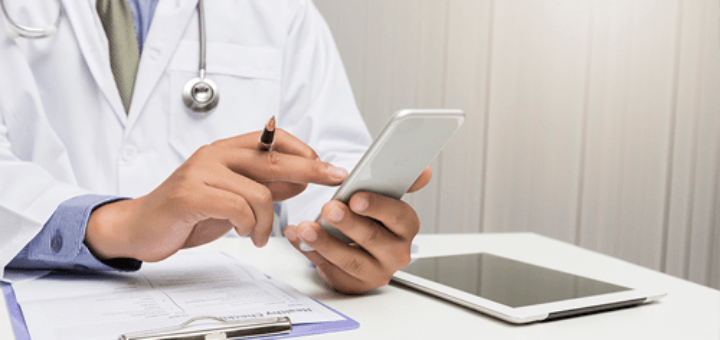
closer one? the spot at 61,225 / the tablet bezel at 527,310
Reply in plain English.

Of the spot at 61,225 and the tablet bezel at 527,310, the one in front from the camera's view is the tablet bezel at 527,310.

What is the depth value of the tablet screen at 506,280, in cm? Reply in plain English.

Looking through the camera, the tablet screen at 506,280 is about 55.5 cm away.

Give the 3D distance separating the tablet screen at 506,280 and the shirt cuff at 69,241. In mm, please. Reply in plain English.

The shirt cuff at 69,241 lies at a distance from the tablet screen at 506,280 of about 331 mm.

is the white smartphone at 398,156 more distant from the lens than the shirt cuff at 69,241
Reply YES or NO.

NO

